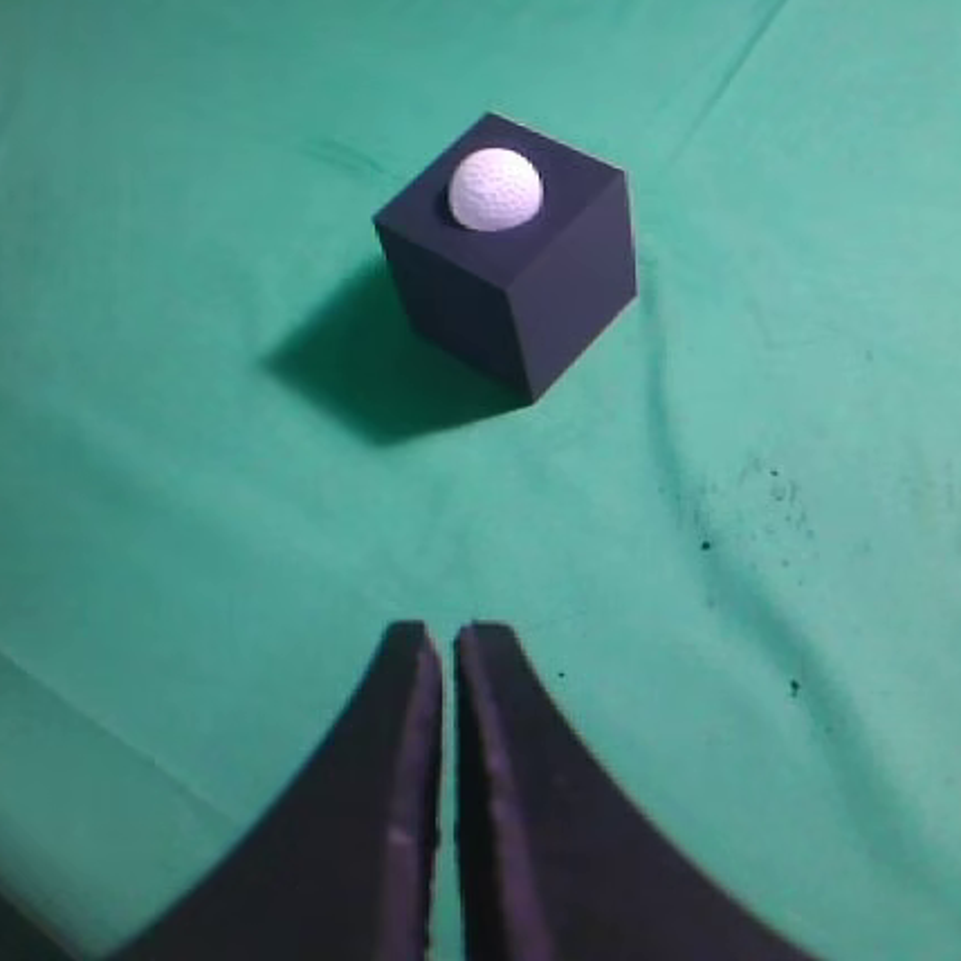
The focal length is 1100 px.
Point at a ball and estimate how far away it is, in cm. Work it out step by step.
Pixel: (499, 189)
Endpoints: (447, 190), (542, 190)
Apparent size = 542 − 447 = 95 px
Actual size ≈ 4.0 cm
Depth = focal length × actual size / apparent size = 1100 × 4.0 / 95 = 46.3 cm
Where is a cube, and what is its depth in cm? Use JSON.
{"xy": [526, 272], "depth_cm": 45.2}
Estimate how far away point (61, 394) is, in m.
0.58
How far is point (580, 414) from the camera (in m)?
0.50
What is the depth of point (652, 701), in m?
0.42
